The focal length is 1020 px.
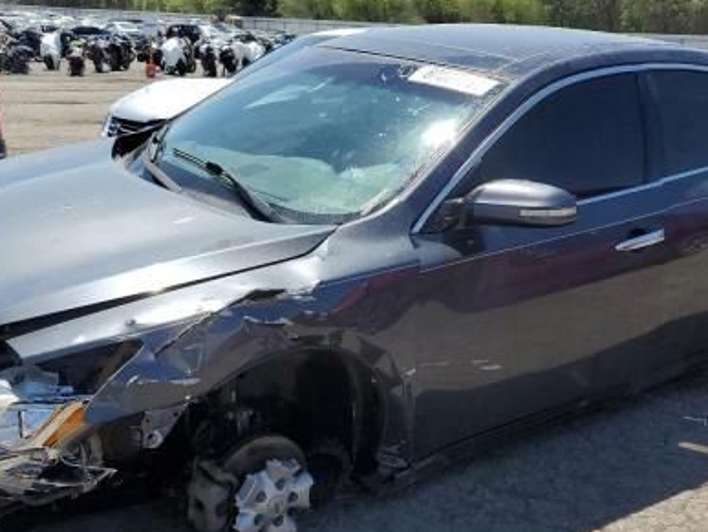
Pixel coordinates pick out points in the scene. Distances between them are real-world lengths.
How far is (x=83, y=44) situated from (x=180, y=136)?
31.4 metres

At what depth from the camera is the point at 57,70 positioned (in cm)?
3270

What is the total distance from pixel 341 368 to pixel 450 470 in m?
0.85

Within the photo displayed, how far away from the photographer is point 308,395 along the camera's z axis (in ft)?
11.1

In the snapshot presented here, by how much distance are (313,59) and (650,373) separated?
6.44ft

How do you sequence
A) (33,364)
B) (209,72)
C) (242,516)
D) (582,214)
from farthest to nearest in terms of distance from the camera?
1. (209,72)
2. (582,214)
3. (242,516)
4. (33,364)

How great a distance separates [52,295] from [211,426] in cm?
66

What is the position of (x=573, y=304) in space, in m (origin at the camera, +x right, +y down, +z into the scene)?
(0.82, 0.14, 3.82)

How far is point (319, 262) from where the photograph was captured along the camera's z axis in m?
3.17

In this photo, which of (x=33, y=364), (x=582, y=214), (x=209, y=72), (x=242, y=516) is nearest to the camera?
(x=33, y=364)

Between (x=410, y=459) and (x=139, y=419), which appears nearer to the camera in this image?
(x=139, y=419)

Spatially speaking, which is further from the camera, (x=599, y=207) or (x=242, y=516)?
(x=599, y=207)

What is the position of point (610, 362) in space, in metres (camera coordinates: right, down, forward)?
(1.02, 0.39, 4.08)

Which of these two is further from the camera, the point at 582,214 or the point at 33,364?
the point at 582,214

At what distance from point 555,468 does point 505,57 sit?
1.61m

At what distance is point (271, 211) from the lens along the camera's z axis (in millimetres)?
3413

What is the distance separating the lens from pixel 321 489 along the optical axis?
11.4 feet

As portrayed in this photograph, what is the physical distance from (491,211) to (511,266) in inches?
13.1

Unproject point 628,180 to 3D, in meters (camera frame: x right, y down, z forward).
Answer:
(1.08, -0.34, 4.06)

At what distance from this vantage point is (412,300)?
3317 millimetres

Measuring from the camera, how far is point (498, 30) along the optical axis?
441cm

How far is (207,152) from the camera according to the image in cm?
396

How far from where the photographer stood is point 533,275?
366 cm
